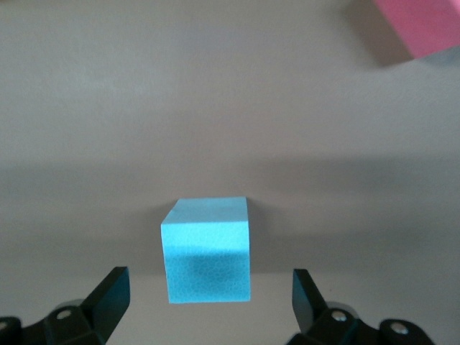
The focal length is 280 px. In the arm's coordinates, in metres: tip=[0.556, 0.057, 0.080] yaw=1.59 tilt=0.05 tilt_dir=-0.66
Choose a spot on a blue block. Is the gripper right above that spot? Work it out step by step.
Blue block: at (205, 231)
Where the gripper would land: (216, 258)
Error right in the picture ≈ -0.007 m
Error up in the picture ≈ 0.019 m
Picture right, in the arm's axes = (cos(yaw), sin(yaw)) = (cos(1.59), sin(1.59)) = (-0.019, 1.000)
Picture up, in the arm's axes = (-sin(yaw), cos(yaw)) = (-1.000, -0.019)
Move = error right × picture right + error up × picture up = -0.007 × (-0.019, 1.000) + 0.019 × (-1.000, -0.019) = (-0.019, -0.007) m
Goal = tip + move = (0.556, 0.057) + (-0.019, -0.007) = (0.537, 0.050) m
Distance to move = √((-0.019)² + (-0.007)²) = 0.02025 m
Lined up (within 0.02 m)? 0.02025 ≥ 0.02, so no
